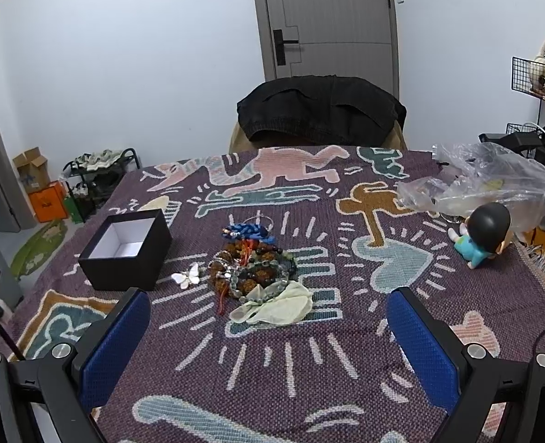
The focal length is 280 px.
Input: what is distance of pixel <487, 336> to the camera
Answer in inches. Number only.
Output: 8.8
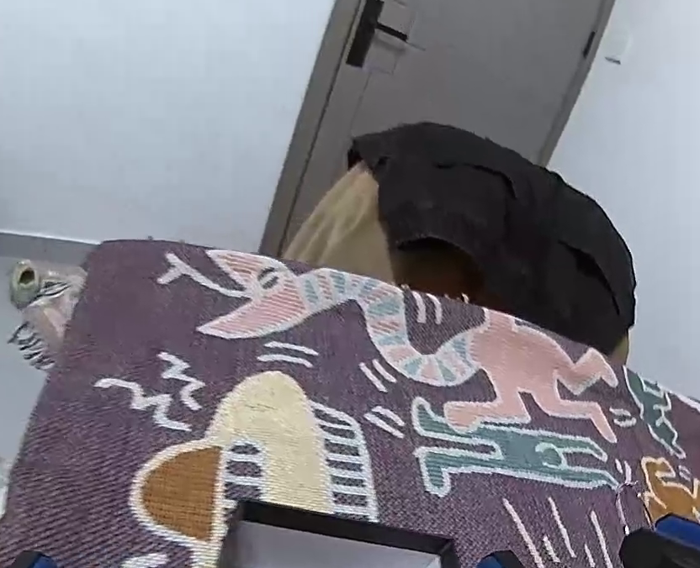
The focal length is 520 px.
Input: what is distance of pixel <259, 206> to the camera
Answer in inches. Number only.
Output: 68.2
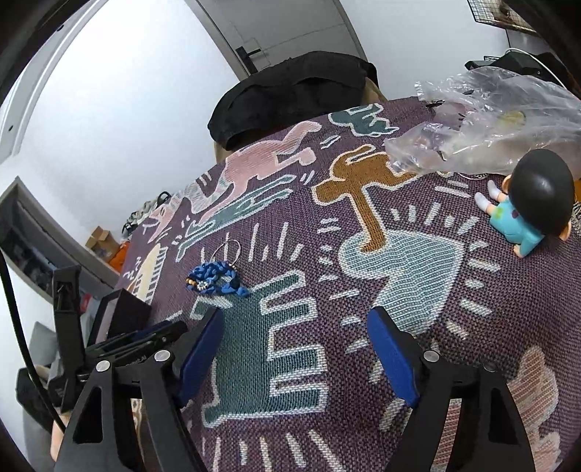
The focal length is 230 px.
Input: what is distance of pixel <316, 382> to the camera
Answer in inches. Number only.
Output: 5.5
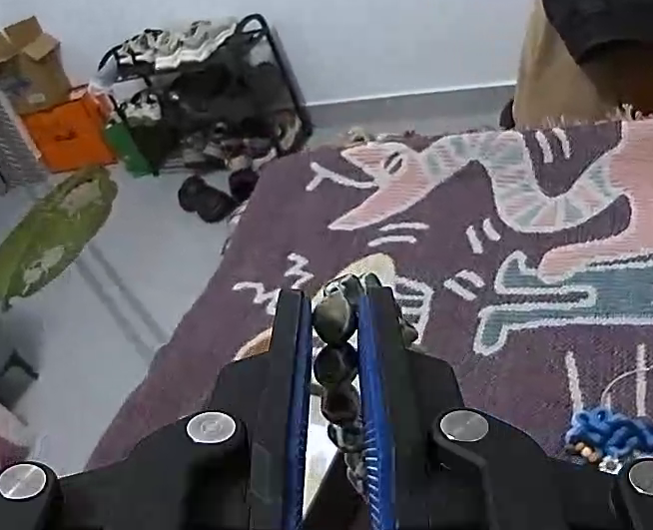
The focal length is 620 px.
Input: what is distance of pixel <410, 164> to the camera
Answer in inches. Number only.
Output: 22.2
